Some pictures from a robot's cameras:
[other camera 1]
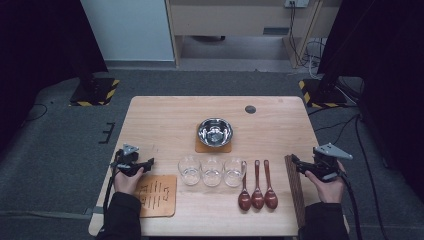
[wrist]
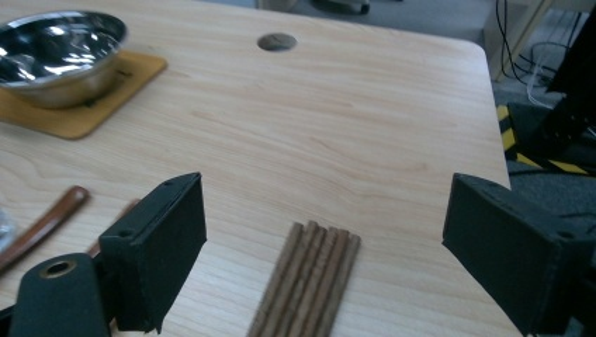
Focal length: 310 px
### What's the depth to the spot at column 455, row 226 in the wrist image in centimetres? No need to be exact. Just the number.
9

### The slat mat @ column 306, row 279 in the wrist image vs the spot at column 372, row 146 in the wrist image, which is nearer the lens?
slat mat @ column 306, row 279 in the wrist image

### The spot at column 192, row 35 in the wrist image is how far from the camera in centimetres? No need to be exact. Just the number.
39

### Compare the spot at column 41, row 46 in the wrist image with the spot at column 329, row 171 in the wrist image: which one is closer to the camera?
spot at column 329, row 171 in the wrist image

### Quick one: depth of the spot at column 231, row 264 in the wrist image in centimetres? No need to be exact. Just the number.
19

